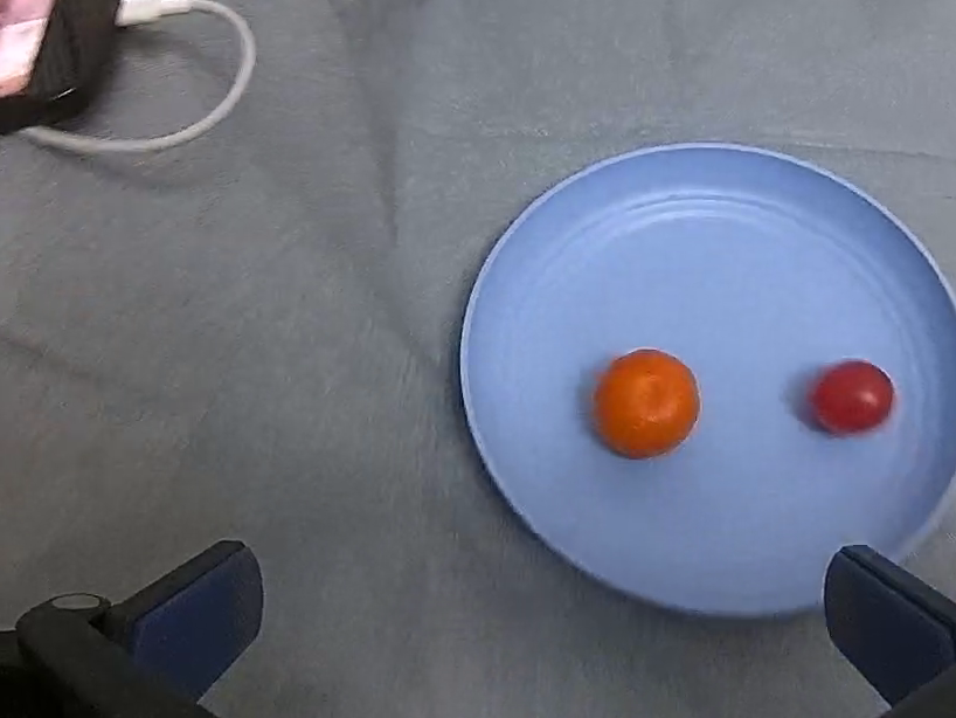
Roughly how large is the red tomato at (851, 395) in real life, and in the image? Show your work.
Actual size ≈ 2.7 cm
Opposite edges: (843, 361), (861, 431)
Size in the image = sqrt((861 - 843)^2 + (431 - 361)^2) = 72 px
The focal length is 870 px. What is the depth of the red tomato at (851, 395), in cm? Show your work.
Depth = focal length * actual size / size in the image = 870 * 2.7 / 72 = 32.6 cm
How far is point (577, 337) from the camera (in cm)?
33.9
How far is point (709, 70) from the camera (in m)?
0.415
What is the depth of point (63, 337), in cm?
21.5
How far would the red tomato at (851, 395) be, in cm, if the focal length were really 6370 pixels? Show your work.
Depth = focal length * actual size / size in the image = 6370 * 2.7 / 72 = 238.9 cm
